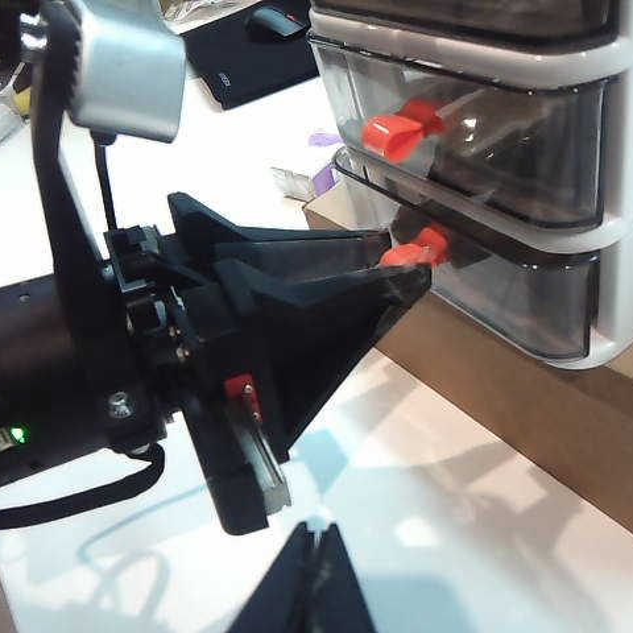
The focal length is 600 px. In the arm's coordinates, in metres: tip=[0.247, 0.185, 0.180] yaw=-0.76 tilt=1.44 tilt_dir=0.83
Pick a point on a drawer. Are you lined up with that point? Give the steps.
Drawer: at (533, 296)
Going straight down, the gripper lands: below the picture
Error right in the picture ≈ 0.053 m
Error up in the picture ≈ 0.104 m
Picture right, in the arm's axes = (cos(yaw), sin(yaw)) = (cos(-0.76), sin(-0.76)) = (0.725, -0.689)
Picture up, in the arm's axes = (-sin(yaw), cos(yaw)) = (0.689, 0.725)
Move = error right × picture right + error up × picture up = 0.053 × (0.725, -0.689) + 0.104 × (0.689, 0.725) = (0.110, 0.039) m
New position = tip + move = (0.247, 0.185) + (0.110, 0.039) = (0.357, 0.224) m
Length of the move = √(0.110² + 0.039²) = 0.117 m
Lined up (within 0.02 m)? 0.117 ≥ 0.02, so no
